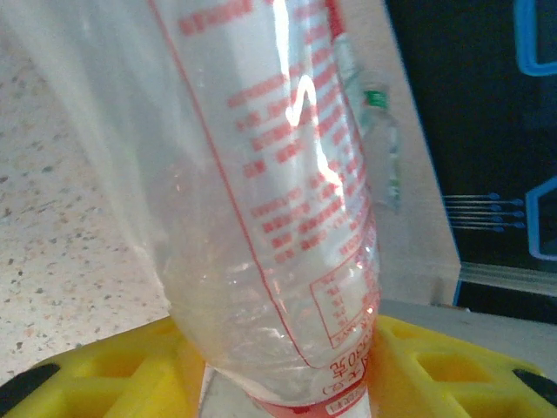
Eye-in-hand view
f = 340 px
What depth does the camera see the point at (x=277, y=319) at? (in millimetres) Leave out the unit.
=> 66
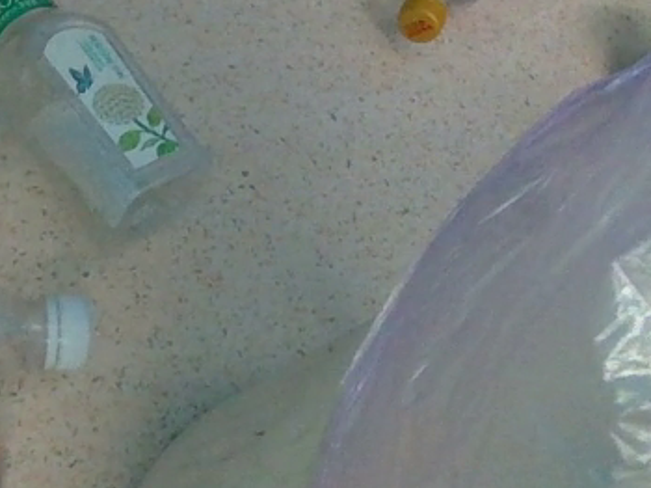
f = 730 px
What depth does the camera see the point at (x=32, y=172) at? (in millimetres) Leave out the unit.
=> 351
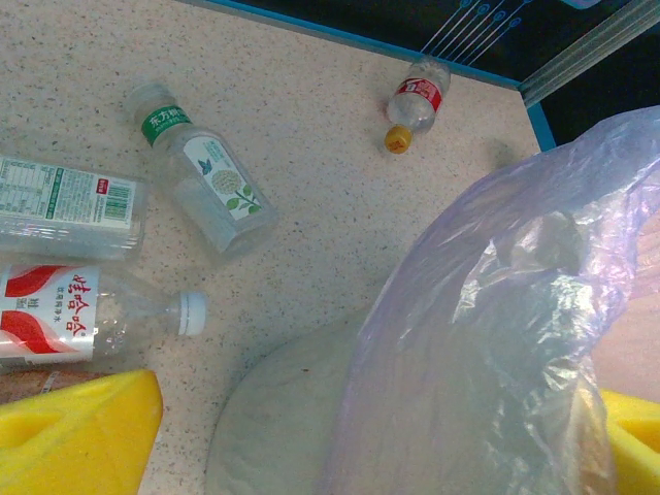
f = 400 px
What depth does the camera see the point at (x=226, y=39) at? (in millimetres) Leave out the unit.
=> 438
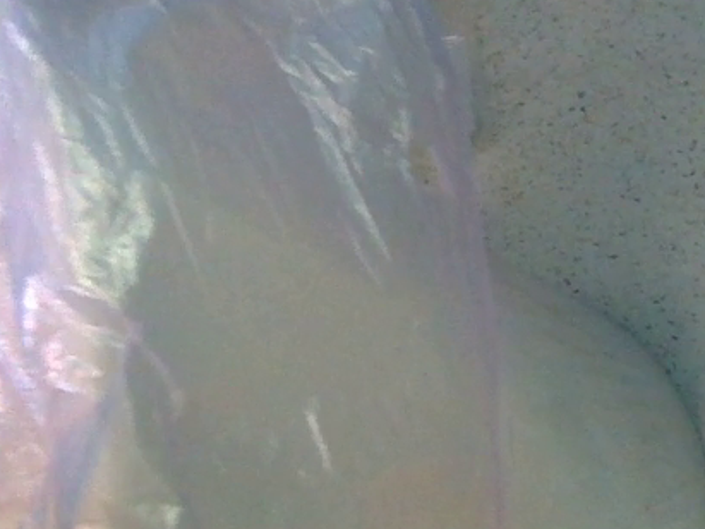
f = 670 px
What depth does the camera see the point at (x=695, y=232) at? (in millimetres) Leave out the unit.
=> 313
